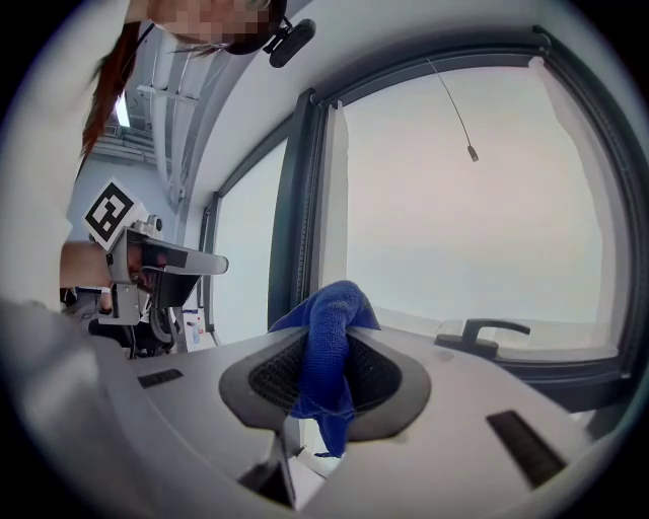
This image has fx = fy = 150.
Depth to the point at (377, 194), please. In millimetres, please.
about 367 mm
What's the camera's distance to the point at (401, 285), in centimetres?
about 31.7 cm
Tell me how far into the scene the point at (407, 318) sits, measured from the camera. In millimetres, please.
about 301 mm
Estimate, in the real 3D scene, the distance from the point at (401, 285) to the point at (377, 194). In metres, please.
about 0.232 m
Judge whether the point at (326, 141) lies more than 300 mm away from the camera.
yes
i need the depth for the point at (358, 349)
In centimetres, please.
about 7.8 cm
